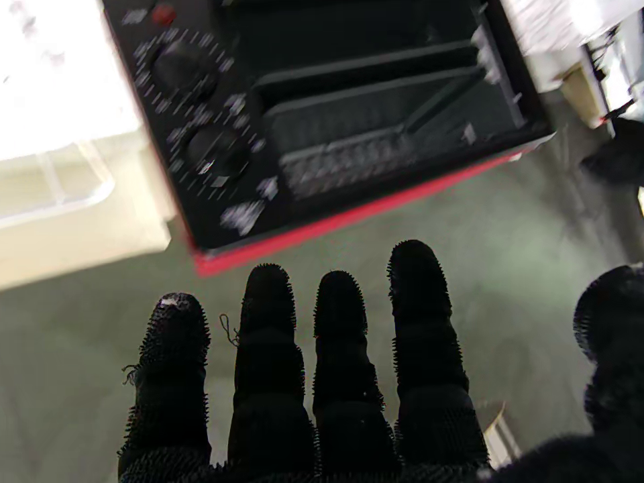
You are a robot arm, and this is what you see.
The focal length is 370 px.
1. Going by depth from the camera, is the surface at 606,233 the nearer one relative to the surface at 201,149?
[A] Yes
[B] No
B
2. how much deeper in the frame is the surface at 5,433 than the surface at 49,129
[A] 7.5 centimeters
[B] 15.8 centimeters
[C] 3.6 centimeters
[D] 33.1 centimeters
A
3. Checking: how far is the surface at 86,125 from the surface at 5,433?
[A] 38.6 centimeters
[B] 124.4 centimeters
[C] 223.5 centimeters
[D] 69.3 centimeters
A
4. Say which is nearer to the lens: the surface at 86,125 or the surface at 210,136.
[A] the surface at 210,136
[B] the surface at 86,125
A
